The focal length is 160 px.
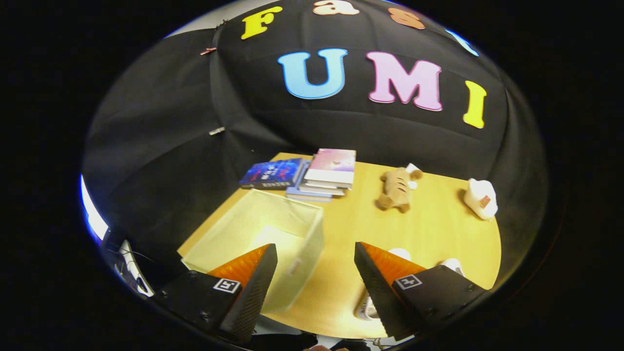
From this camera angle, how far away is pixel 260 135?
0.893 metres

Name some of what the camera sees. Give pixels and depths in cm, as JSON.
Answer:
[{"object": "storage box", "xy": [283, 202], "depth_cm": 33.3}, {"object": "blue book", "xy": [270, 174], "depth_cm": 61.4}, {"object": "brown plush toy", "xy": [397, 189], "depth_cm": 47.5}, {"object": "wooden table", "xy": [341, 229], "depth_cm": 43.6}]

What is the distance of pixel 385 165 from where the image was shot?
767 mm

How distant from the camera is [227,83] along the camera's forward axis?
687mm

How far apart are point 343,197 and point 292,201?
273 millimetres

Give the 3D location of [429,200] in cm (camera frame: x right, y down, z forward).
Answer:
(42.3, 7.8, 48.5)

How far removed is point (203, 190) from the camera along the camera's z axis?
0.808 metres

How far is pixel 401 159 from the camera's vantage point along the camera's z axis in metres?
0.708

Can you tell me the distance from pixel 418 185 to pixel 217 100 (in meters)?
1.218

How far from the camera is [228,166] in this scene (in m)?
0.948

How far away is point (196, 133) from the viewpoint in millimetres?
710

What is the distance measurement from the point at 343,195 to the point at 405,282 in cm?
50.3

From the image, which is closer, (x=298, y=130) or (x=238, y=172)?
(x=298, y=130)

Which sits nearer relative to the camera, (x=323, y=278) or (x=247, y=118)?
(x=323, y=278)

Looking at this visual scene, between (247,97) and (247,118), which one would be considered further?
(247,118)

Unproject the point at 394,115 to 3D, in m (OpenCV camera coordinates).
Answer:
(0.348, -0.338, 0.591)

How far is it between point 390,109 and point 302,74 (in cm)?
44.7

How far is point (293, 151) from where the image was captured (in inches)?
35.76
